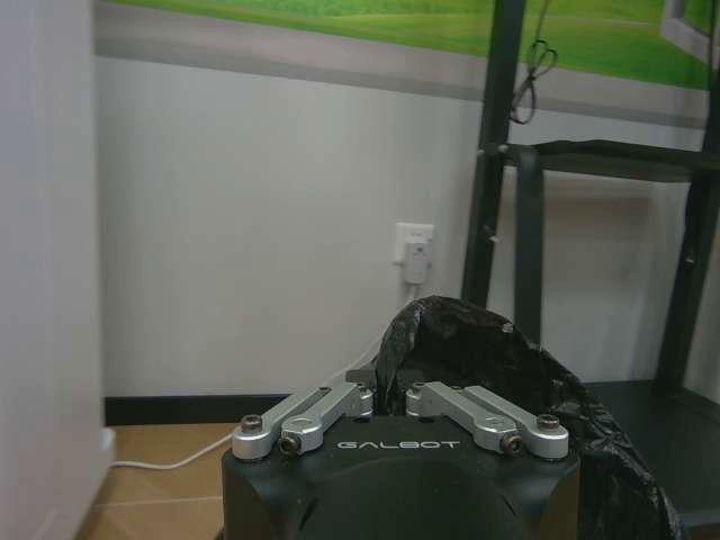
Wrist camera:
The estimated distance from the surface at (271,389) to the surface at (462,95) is 723 mm.
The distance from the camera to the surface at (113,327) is 843 mm.
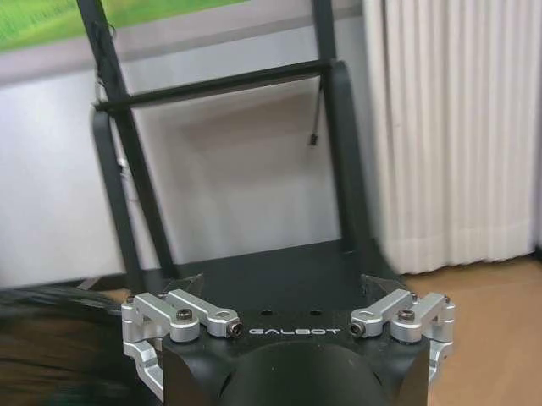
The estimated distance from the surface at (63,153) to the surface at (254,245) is 644 mm.
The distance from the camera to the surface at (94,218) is 1060 mm.
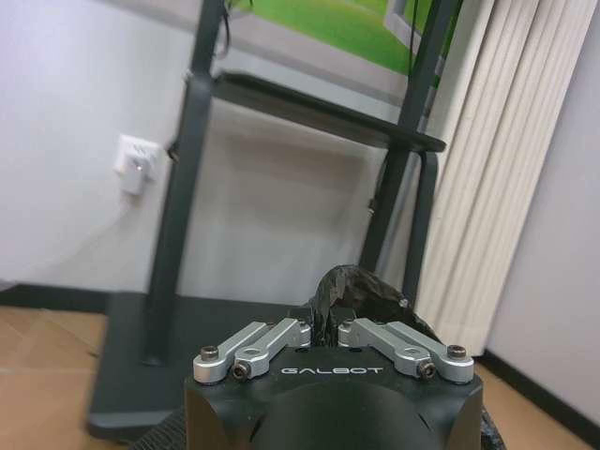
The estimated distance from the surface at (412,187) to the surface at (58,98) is 873 mm.
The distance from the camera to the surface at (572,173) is 1020 mm.
